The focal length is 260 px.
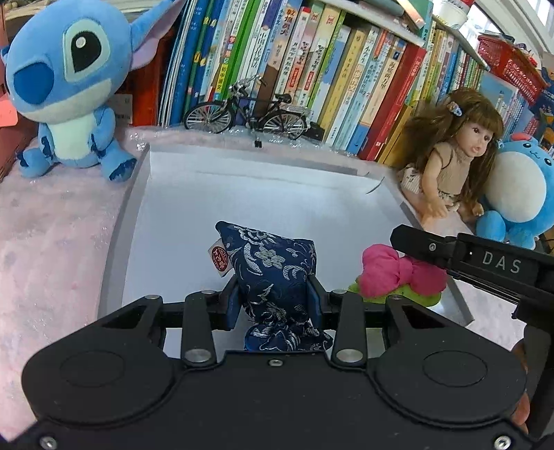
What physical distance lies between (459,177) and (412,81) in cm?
18.0

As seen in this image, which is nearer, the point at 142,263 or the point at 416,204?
the point at 142,263

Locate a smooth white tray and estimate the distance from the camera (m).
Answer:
(242, 194), 0.262 m

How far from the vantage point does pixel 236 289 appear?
0.401ft

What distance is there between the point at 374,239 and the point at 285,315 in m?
0.177

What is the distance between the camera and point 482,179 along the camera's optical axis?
1.153 feet

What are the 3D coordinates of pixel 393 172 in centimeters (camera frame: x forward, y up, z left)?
(42.4, 8.2, -21.2)

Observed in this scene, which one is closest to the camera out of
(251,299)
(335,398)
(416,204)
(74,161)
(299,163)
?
(335,398)

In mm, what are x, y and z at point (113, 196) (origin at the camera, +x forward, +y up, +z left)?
(209, 21, 152)

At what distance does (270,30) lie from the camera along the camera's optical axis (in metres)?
0.281

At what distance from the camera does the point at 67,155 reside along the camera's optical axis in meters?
0.193

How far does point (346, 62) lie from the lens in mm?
341

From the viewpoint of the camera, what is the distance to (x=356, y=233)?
0.269m

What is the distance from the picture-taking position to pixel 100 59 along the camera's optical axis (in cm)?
14.2

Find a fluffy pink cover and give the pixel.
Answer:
(52,235)

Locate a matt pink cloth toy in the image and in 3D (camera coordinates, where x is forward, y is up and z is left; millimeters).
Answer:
(398,273), at (157, -37, -83)

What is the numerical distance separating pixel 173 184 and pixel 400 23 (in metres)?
0.397

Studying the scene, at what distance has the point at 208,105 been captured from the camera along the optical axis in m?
0.304

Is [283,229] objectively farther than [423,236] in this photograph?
Yes

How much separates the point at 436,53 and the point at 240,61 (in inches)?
14.25

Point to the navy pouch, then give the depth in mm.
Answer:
(274, 273), 133 mm
